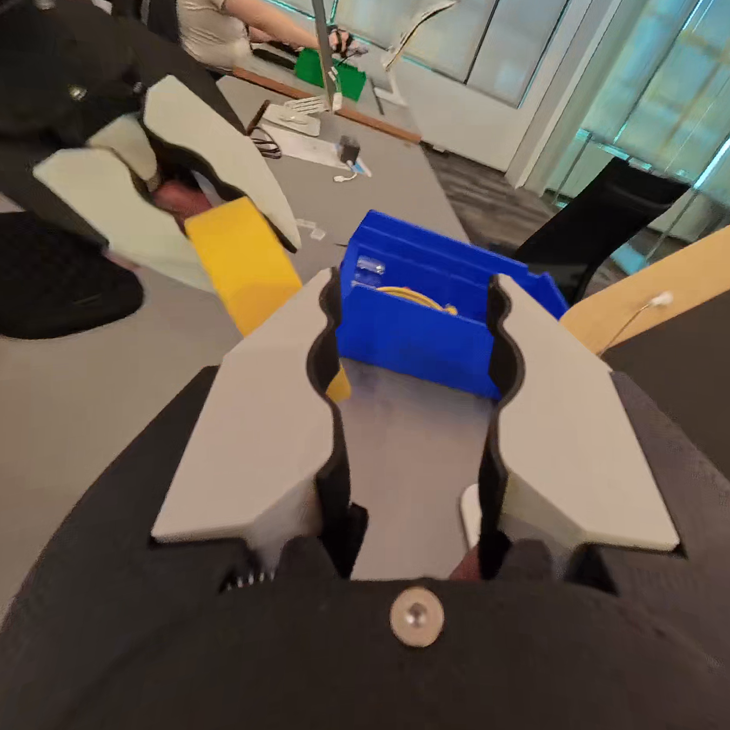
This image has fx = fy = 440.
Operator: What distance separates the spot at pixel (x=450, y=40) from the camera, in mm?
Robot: 4114 millimeters
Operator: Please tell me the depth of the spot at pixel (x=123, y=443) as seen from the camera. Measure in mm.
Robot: 349 millimeters
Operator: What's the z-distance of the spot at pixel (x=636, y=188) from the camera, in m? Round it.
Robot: 1.04 meters
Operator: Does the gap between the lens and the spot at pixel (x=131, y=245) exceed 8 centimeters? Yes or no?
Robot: yes
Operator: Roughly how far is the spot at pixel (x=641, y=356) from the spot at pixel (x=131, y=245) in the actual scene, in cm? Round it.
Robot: 31 centimeters
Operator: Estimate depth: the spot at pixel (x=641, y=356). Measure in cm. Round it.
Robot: 28 centimeters
